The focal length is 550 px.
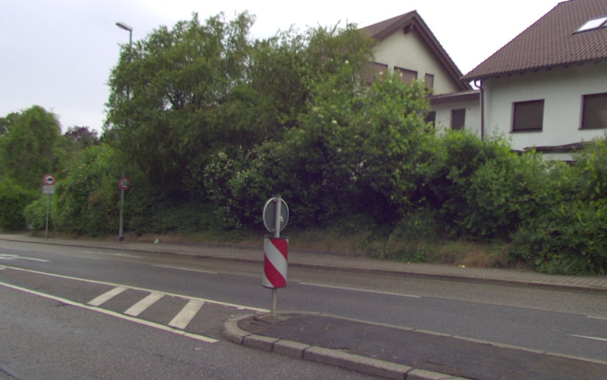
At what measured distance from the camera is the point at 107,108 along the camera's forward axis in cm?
2606

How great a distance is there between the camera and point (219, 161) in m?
19.9

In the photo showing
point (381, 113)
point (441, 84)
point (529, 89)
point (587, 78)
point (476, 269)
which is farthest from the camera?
point (441, 84)

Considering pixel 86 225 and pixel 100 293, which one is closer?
pixel 100 293

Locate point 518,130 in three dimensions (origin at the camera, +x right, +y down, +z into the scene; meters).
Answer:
(9.76, -2.63, 24.57)

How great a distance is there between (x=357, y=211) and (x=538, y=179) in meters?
6.40

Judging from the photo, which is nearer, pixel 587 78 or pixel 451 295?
pixel 451 295

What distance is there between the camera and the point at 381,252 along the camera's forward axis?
16.4m

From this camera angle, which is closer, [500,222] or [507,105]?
[500,222]

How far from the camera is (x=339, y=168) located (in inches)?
672

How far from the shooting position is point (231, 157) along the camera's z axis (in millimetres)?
21489

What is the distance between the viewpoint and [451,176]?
15.2 meters

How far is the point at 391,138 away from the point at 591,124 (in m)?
10.5

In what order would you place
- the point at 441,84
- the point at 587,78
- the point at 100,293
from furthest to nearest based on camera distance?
the point at 441,84, the point at 587,78, the point at 100,293

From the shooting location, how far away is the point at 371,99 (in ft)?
63.0

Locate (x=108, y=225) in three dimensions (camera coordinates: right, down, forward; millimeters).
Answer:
(-9881, 1764, 27879)

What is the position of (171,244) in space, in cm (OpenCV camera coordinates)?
(-578, 232, 2405)

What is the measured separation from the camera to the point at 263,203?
1951 cm

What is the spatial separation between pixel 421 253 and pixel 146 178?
12761mm

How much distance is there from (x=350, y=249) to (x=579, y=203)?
685 cm

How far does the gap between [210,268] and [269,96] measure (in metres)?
6.94

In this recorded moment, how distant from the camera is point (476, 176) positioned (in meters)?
14.7

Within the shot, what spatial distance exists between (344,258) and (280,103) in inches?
276
